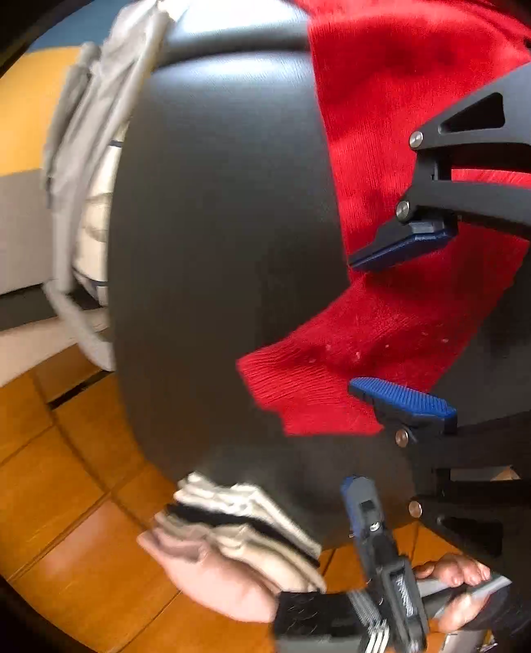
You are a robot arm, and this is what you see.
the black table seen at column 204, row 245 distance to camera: 18.7 centimetres.
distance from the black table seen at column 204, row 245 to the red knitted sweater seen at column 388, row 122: 15.9 centimetres.
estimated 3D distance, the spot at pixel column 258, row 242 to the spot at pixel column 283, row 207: 3.1 centimetres.
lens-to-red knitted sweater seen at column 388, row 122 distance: 9.5 centimetres.
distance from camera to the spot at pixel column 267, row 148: 13.5 centimetres.
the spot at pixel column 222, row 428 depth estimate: 28.3 centimetres.
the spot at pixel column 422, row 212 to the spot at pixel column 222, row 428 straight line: 29.5 centimetres.
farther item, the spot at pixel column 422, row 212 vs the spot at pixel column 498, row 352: The spot at pixel column 498, row 352.
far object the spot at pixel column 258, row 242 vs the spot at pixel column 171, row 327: The spot at pixel column 171, row 327.
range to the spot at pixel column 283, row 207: 14.9 centimetres.
